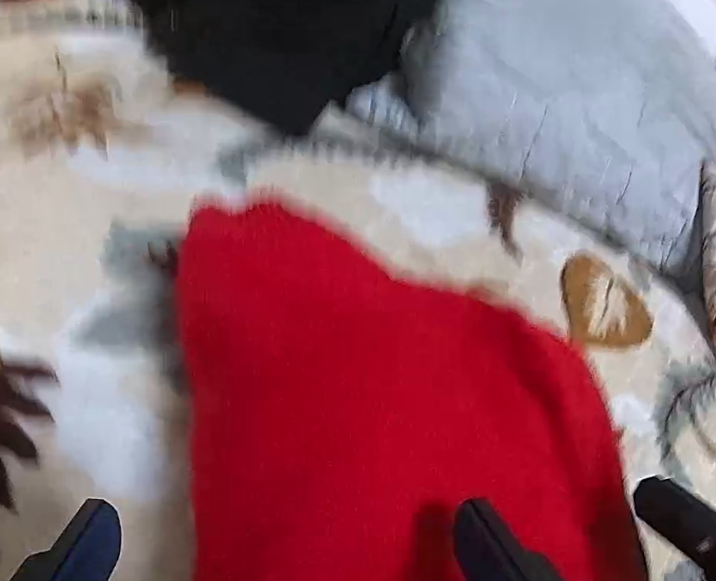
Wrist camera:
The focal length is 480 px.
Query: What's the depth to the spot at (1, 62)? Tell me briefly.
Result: Around 29.9 centimeters.
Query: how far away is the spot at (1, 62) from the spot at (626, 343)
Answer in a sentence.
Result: I get 59.8 centimeters.
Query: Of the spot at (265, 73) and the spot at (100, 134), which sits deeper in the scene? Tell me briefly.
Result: The spot at (265, 73), by depth.
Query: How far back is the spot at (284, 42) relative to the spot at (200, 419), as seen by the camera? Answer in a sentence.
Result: The spot at (284, 42) is farther by 20.9 centimeters.
